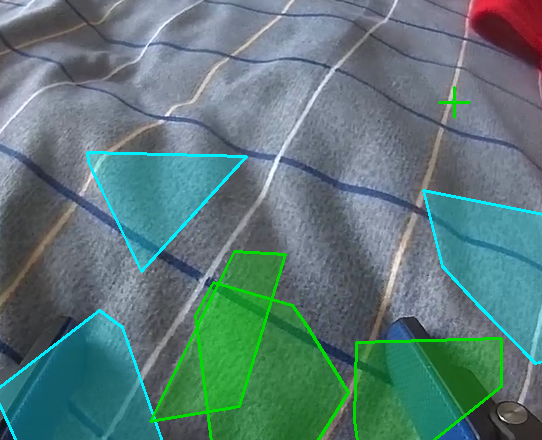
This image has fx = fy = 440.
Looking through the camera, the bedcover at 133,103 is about 0.157 m away.
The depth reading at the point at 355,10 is 0.227 m.
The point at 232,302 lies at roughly 0.112 m from the camera.
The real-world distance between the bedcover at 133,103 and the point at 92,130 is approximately 0.023 m.
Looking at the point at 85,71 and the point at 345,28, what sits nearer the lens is the point at 85,71.
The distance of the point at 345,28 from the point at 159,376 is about 0.184 m.
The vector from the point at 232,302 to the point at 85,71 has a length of 0.123 m.
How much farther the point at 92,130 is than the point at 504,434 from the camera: 0.074 m.
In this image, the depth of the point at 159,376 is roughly 0.101 m.
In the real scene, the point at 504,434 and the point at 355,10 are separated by 0.226 m, point to point.
